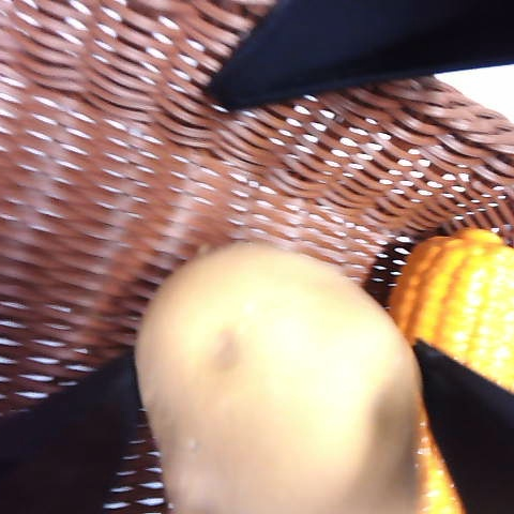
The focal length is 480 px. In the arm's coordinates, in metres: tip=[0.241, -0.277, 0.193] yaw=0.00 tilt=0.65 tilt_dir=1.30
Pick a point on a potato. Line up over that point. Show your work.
Potato: pixel (280, 387)
Going straight down, the gripper lands at: (281, 356)
Gap right in the image ≈ -0.008 m
Gap up in the image ≈ -0.008 m
Image right, in the arm's axes = (cos(yaw), sin(yaw)) = (cos(0.00), sin(0.00)) = (1.000, 0.000)
Image up, in the arm's axes = (-sin(yaw), cos(yaw)) = (0.000, 1.000)
Move = gap right · image right + gap up · image up = -0.008 · (1.000, 0.000) + (-0.008) · (0.000, 1.000) = (-0.008, -0.008) m
New position = tip + move = (0.241, -0.277) + (-0.008, -0.008) = (0.233, -0.285) m
Length of the move = √((-0.008)² + (-0.008)²) = 0.011 m
Lined up before the move (within 0.02 m)? 0.011 < 0.02, so yes
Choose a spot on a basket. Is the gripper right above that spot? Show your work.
Basket: pixel (61, 214)
Going straight down, the gripper lands at: (281, 356)
Gap right in the image ≈ -0.068 m
Gap up in the image ≈ 0.049 m
Image right, in the arm's axes = (cos(yaw), sin(yaw)) = (cos(0.00), sin(0.00)) = (1.000, 0.000)
Image up, in the arm's axes = (-sin(yaw), cos(yaw)) = (0.000, 1.000)
Move = gap right · image right + gap up · image up = -0.068 · (1.000, 0.000) + 0.049 · (0.000, 1.000) = (-0.068, 0.049) m
New position = tip + move = (0.241, -0.277) + (-0.068, 0.049) = (0.173, -0.228) m
Length of the move = √((-0.068)² + 0.049²) = 0.084 m
Lined up (within 0.02 m)? 0.084 ≥ 0.02, so no
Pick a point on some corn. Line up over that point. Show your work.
Corn: pixel (472, 301)
Going straight down, the gripper lands at: (281, 356)
Gap right in the image ≈ 0.081 m
Gap up in the image ≈ 0.024 m
Image right, in the arm's axes = (cos(yaw), sin(yaw)) = (cos(0.00), sin(0.00)) = (1.000, 0.000)
Image up, in the arm's axes = (-sin(yaw), cos(yaw)) = (0.000, 1.000)
Move = gap right · image right + gap up · image up = 0.081 · (1.000, 0.000) + 0.024 · (0.000, 1.000) = (0.081, 0.024) m
New position = tip + move = (0.241, -0.277) + (0.081, 0.024) = (0.322, -0.253) m
Length of the move = √(0.081² + 0.024²) = 0.084 m
Lined up before the move (within 0.02 m)? 0.084 ≥ 0.02, so no
